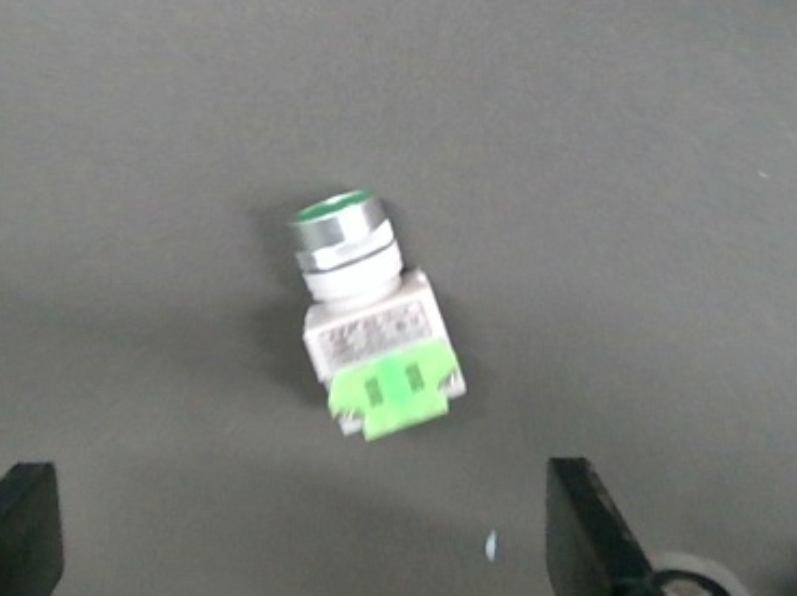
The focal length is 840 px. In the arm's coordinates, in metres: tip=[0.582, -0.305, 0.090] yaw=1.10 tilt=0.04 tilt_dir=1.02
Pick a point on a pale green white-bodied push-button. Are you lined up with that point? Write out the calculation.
Pale green white-bodied push-button: pixel (366, 318)
Where the gripper would land: (314, 376)
Gap right in the picture ~ 0.015 m
Gap up in the picture ~ 0.024 m
Picture right, in the arm's axes = (cos(yaw), sin(yaw)) = (cos(1.10), sin(1.10)) = (0.454, 0.891)
Picture up, in the arm's axes = (-sin(yaw), cos(yaw)) = (-0.891, 0.454)
Move = gap right * picture right + gap up * picture up = 0.015 * (0.454, 0.891) + 0.024 * (-0.891, 0.454) = (-0.015, 0.024) m
Goal = tip + move = (0.582, -0.305) + (-0.015, 0.024) = (0.567, -0.281) m
Distance to move = sqrt((-0.015)**2 + 0.024**2) = 0.028 m
Lined up (within 0.02 m)? 0.028 >= 0.02, so no
